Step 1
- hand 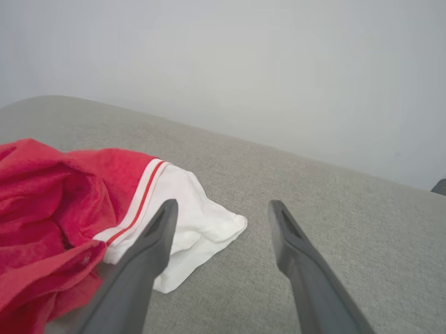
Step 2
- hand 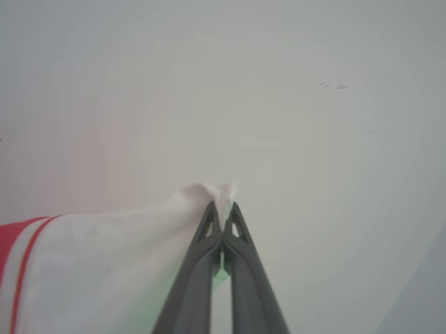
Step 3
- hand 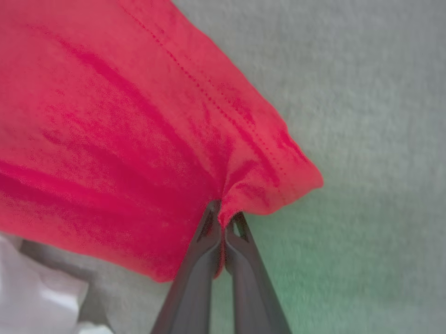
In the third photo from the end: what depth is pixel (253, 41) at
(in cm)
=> Depth: 45.3 cm.
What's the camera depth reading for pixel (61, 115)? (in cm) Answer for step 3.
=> 10.7 cm.
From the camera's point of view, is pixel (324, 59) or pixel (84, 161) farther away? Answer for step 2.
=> Looks like pixel (324, 59).
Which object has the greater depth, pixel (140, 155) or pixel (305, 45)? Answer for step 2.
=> Pixel (305, 45), I'd say.
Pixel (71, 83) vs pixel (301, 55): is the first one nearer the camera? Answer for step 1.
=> no
